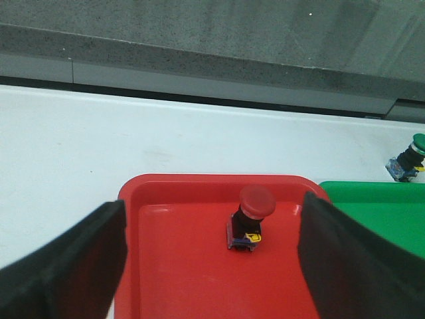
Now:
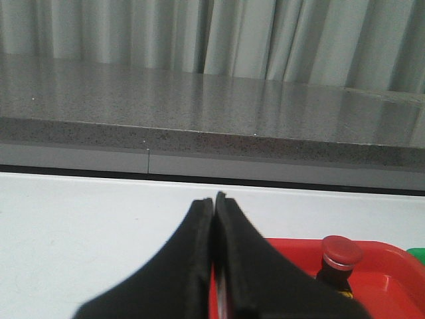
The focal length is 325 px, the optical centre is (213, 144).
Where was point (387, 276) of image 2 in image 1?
[298, 206]
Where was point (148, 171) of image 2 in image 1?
[73, 80]
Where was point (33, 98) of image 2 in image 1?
out of view
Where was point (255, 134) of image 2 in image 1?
[196, 49]
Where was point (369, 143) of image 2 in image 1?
[313, 67]
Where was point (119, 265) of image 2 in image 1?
[39, 201]
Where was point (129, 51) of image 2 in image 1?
out of view
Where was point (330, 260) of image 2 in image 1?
[245, 211]
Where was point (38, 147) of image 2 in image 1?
out of view
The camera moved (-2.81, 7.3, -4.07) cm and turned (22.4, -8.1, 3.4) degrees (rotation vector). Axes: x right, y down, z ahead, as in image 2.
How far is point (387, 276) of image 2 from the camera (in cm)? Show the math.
Same point in image 1: (298, 206)
Lens distortion: small
Corrected for the turn = (298, 206) rotated by (-22.4, 8.1, -3.4) degrees = (379, 357)
Shift in y = 357 − 276 = 81 px
Pixels from centre = 357 − 144 = 213 px
Depth = (focal length × move down − pixels from centre × move ahead) ÷ shift = (325 × 7.3 − 213 × (-4.07)) ÷ 81 = (2372.5 − (-866.91)) ÷ 81 = 3239.41 ÷ 81 = 40.0 cm
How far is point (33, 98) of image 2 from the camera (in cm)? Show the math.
Same point in image 1: out of view, so can't triangulate
Depth ≈ 62.5 cm
